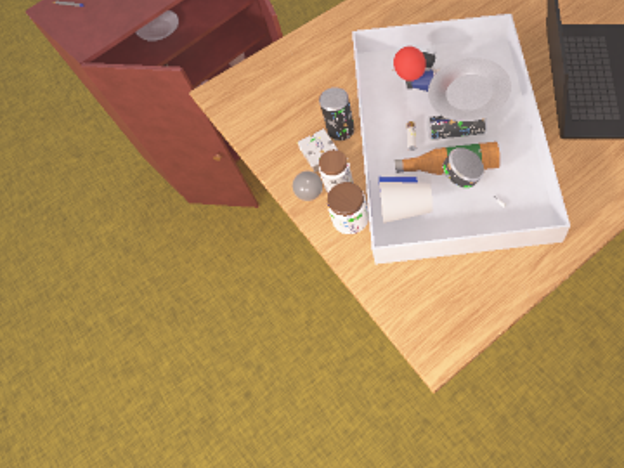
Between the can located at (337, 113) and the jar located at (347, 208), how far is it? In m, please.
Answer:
0.24 m
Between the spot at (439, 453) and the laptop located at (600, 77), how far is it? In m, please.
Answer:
1.26 m
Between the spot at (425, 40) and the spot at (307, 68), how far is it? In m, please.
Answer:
0.31 m
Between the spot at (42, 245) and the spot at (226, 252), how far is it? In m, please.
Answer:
0.75 m
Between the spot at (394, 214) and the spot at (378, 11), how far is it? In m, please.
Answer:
0.69 m
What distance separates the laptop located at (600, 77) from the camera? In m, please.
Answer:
1.28 m
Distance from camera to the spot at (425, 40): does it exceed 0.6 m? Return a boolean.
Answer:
True
